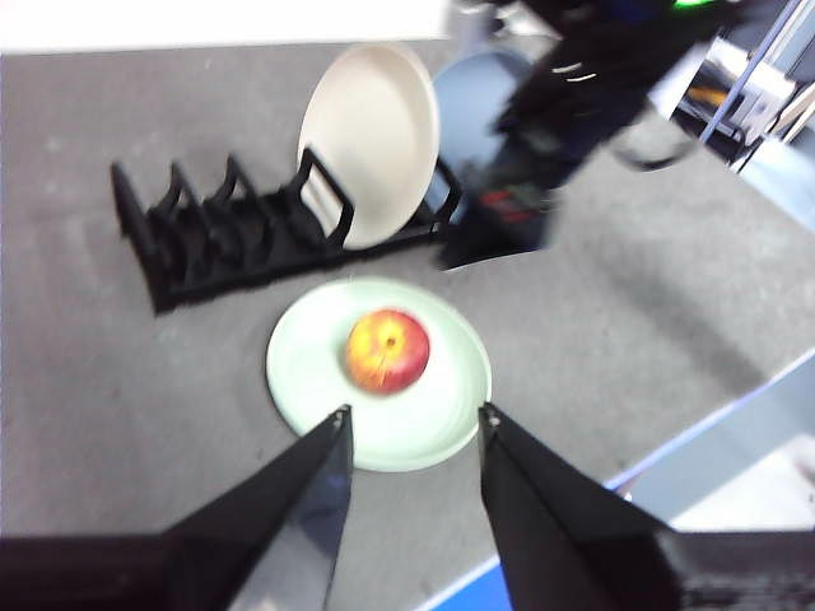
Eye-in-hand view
Where in the image do you see a plate, and how far from the camera (in cm)?
(306, 393), 49.8 centimeters

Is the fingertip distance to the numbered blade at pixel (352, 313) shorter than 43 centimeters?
I don't see any numbered blade in this image.

